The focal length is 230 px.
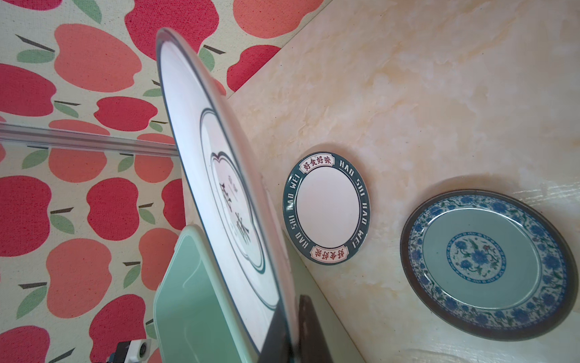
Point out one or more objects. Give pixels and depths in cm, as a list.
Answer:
- white emblem plate (218, 183): 15.6 cm

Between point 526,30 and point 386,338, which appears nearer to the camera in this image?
point 526,30

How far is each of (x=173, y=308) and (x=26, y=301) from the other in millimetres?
438

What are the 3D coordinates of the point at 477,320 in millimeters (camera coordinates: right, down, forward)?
(213, 147, 254)

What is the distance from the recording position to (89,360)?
0.595m

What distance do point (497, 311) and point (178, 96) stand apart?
0.367 m

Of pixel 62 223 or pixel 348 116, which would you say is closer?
pixel 348 116

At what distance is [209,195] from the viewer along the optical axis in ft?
0.591

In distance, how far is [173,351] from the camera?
0.390 metres

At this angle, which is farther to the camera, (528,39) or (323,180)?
(323,180)

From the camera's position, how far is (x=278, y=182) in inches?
19.26

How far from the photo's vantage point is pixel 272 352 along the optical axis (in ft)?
0.221

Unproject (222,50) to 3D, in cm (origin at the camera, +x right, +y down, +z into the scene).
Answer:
(-14.8, -26.7, 49.7)

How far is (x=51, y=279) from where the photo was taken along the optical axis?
58.2 centimetres

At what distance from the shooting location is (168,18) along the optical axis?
414 mm

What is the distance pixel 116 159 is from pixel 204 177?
2.551 ft

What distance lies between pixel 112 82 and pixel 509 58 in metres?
0.714

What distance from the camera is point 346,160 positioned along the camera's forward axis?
0.365 meters
